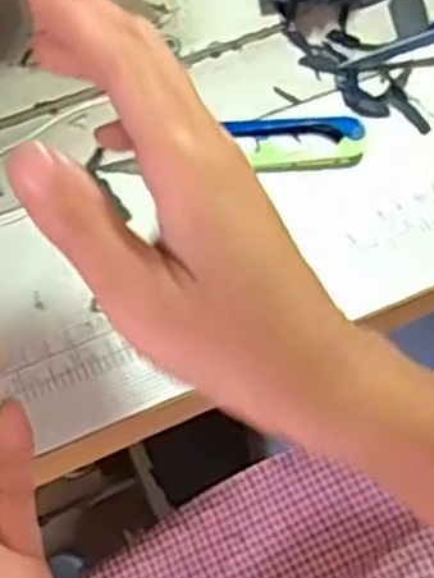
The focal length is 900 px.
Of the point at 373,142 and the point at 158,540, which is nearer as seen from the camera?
the point at 373,142

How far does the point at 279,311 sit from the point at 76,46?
98 mm

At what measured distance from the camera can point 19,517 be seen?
0.279m

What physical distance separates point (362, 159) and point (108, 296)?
0.656 ft

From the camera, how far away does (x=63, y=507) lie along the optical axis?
102.9 centimetres

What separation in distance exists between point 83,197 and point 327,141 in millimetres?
191

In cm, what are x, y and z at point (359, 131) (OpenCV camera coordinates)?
(6.5, -7.3, 41.5)

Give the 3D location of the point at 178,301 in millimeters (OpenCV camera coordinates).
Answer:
(-11, 3, 252)

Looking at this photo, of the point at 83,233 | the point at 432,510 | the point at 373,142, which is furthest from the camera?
the point at 373,142

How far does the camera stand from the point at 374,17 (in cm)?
44.9

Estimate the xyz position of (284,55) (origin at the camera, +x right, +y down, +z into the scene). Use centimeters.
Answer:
(3.3, -11.5, 43.8)

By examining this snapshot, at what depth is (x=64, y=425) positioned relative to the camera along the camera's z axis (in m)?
0.365

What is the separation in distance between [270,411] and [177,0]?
241mm

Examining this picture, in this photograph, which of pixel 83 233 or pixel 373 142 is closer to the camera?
pixel 83 233

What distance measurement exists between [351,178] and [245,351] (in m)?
0.181

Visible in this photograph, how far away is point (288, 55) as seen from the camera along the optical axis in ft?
1.439

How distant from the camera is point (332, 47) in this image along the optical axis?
0.441 metres

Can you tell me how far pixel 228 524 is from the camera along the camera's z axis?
0.586 metres

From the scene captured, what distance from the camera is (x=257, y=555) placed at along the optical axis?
0.578 meters

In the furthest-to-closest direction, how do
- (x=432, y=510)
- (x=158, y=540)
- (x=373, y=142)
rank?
(x=158, y=540) > (x=373, y=142) > (x=432, y=510)

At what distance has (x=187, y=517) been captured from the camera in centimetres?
58.8

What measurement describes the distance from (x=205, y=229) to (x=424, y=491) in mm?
113

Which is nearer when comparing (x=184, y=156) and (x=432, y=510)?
(x=184, y=156)
